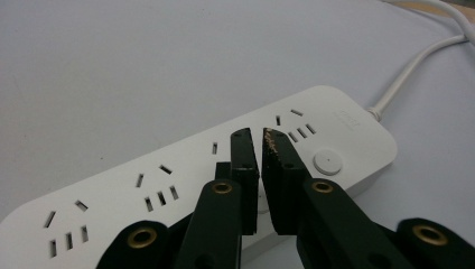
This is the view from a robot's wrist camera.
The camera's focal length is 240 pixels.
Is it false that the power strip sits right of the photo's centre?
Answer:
Yes
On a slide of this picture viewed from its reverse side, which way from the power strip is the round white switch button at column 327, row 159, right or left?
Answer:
Left
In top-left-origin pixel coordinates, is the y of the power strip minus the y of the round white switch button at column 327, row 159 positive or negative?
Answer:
Positive
